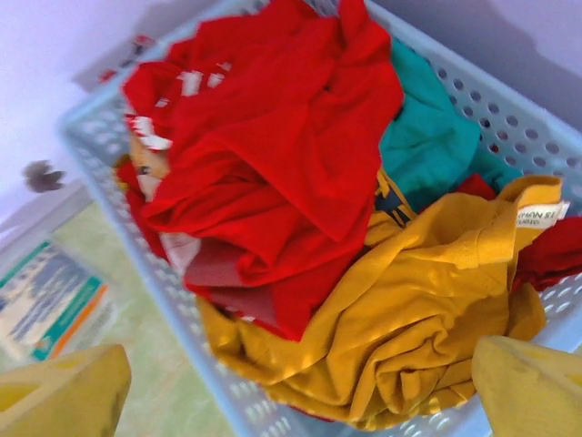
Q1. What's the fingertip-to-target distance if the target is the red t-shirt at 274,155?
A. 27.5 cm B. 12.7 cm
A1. B

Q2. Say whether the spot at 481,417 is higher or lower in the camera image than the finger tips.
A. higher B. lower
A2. B

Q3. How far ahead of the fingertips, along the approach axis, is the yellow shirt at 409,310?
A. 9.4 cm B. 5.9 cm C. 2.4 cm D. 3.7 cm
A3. A

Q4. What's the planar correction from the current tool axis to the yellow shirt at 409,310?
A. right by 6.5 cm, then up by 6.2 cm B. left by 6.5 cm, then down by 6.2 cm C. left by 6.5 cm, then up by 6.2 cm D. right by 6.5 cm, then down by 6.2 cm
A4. D

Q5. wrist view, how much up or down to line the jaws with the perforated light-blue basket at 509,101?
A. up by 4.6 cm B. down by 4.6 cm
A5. A

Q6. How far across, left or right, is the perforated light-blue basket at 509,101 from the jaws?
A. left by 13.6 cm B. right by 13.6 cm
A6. B

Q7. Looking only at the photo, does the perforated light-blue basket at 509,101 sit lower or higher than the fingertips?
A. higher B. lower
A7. A

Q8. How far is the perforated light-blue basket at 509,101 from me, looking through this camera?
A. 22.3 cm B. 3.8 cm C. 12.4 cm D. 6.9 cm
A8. A

